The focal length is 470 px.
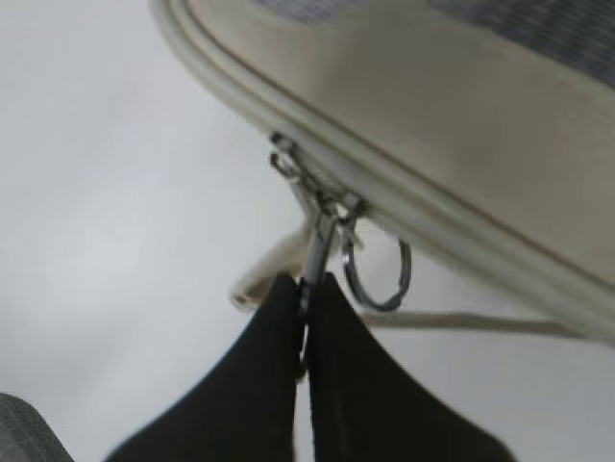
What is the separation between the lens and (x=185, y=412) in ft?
0.215

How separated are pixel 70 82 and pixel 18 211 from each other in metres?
0.094

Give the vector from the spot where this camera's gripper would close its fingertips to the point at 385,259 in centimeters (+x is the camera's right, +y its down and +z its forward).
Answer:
(3.8, -0.3, 10.7)

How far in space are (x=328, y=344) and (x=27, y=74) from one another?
35.0 centimetres

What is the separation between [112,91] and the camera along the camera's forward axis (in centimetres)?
30.9

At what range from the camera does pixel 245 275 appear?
0.828 feet

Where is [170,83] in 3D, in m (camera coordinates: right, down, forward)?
(-0.086, -0.080, 0.292)

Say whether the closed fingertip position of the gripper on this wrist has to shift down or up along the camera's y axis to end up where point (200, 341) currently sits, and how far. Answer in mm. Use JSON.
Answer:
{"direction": "down", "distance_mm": 43}

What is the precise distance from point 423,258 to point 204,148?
13.9 cm

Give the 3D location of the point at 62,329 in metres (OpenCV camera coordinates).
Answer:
(-0.151, 0.071, 0.291)

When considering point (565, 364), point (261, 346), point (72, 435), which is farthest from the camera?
point (72, 435)

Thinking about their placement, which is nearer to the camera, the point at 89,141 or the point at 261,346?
the point at 261,346

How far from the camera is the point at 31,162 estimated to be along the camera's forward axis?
1.069 ft

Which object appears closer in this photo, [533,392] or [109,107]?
[533,392]

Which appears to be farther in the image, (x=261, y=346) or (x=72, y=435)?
(x=72, y=435)

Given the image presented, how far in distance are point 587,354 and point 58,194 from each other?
0.309m

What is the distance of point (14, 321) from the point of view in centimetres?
30.4

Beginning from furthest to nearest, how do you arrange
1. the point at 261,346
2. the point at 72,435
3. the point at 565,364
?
the point at 72,435 → the point at 565,364 → the point at 261,346

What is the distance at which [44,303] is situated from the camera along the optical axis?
0.299 metres

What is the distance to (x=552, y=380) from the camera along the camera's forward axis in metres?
0.194

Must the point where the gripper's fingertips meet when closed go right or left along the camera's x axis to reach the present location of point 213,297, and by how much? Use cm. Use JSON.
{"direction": "left", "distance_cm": 5.1}

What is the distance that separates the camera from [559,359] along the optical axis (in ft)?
0.639

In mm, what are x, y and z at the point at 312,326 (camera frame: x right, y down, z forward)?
(1, 24, 98)

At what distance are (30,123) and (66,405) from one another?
0.626 feet

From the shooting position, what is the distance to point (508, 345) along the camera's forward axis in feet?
0.664

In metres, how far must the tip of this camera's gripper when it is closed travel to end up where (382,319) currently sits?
0.111

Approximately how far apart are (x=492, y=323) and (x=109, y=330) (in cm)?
21.1
